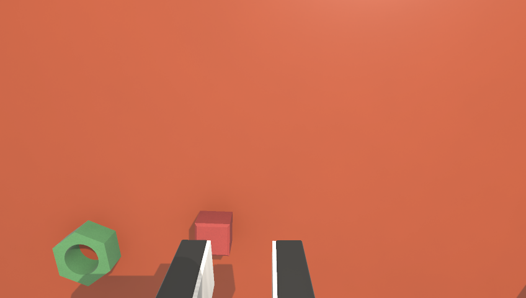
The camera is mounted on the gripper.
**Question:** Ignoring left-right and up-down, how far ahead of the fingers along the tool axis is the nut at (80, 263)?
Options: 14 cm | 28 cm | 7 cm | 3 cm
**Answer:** 7 cm

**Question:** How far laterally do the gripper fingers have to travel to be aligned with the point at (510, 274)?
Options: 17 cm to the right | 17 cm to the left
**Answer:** 17 cm to the right

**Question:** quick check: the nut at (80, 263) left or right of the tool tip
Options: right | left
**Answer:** left

